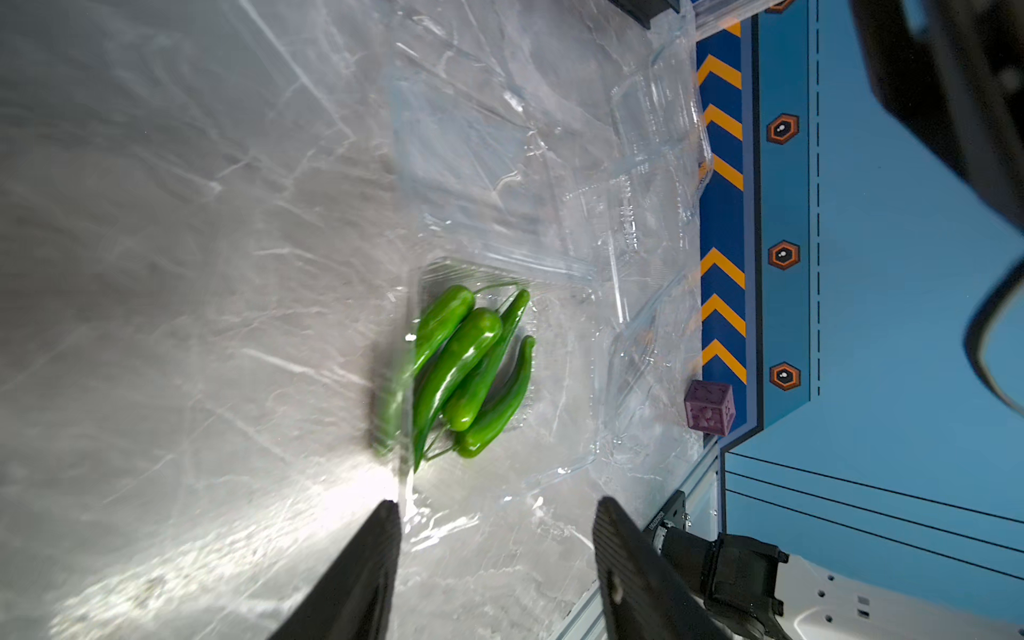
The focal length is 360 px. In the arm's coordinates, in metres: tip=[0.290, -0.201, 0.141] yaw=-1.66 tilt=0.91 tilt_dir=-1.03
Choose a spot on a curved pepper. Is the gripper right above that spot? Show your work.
Curved pepper: at (478, 332)
Spot straight below the gripper: (325, 424)
Error right in the picture ≈ 0.077 m
Error up in the picture ≈ 0.043 m
Picture right, in the arm's axes = (cos(yaw), sin(yaw)) = (cos(-1.66), sin(-1.66)) = (-0.089, -0.996)
Picture up, in the arm's axes = (-sin(yaw), cos(yaw)) = (0.996, -0.089)
Move = error right × picture right + error up × picture up = 0.077 × (-0.089, -0.996) + 0.043 × (0.996, -0.089) = (0.036, -0.081) m
Goal = tip + move = (0.290, -0.201) + (0.036, -0.081) = (0.326, -0.282) m
Length of the move = √(0.036² + (-0.081)²) = 0.089 m
Lined up (within 0.02 m)? 0.089 ≥ 0.02, so no
